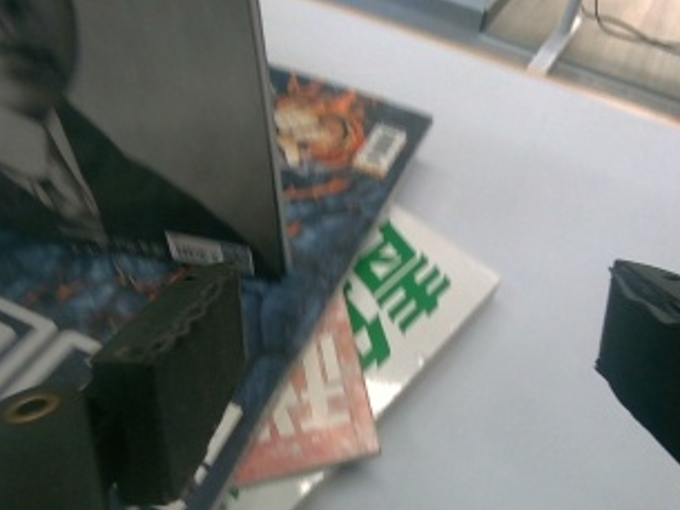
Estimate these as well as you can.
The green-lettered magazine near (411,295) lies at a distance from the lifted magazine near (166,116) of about 0.132 metres.
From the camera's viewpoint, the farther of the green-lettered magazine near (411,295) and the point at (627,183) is the point at (627,183).
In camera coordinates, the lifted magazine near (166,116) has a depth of 0.177 metres.
